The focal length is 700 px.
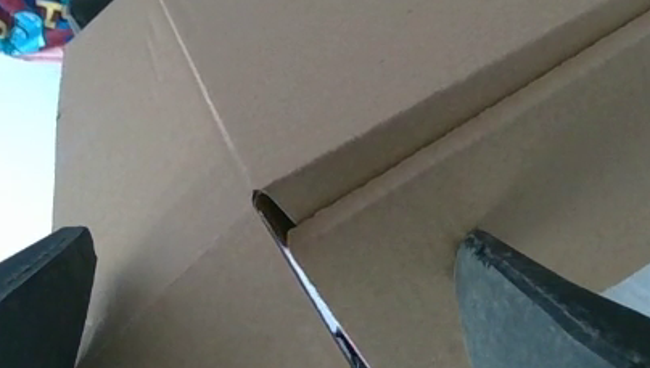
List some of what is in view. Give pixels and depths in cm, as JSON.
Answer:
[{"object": "box", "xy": [575, 0], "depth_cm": 14.0}]

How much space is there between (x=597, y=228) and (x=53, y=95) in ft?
2.514

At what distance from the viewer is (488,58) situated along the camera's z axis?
0.442ft

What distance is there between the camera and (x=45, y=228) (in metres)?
0.862

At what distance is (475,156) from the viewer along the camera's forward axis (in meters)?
0.133

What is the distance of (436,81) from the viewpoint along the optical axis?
135 millimetres

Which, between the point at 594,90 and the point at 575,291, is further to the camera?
the point at 594,90

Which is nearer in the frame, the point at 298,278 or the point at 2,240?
the point at 298,278

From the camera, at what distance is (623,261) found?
156 mm

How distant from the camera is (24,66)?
0.786 m

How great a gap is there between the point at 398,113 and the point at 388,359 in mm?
51

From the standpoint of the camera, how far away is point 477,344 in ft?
0.432

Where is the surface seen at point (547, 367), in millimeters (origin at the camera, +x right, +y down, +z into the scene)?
(31, 25, 99)

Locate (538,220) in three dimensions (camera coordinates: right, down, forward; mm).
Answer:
(43, 7, 144)

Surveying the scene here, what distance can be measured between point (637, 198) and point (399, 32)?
62 millimetres

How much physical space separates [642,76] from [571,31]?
0.67 inches

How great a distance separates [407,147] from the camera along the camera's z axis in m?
0.134

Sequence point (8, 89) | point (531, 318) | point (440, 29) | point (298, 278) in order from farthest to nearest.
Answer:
1. point (8, 89)
2. point (440, 29)
3. point (298, 278)
4. point (531, 318)
